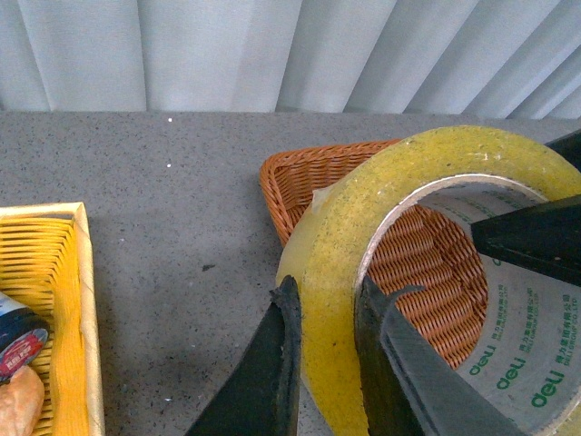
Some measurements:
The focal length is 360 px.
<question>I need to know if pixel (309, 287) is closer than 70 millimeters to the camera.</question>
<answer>no</answer>
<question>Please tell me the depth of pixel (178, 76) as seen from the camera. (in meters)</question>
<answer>0.41 meters</answer>
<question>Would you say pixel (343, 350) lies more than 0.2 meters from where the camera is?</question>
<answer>no</answer>
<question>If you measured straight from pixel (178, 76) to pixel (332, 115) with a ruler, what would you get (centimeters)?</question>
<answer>23 centimeters</answer>
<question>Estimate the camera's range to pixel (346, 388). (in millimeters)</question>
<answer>94 millimeters</answer>
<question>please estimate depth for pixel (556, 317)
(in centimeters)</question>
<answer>12 centimeters</answer>
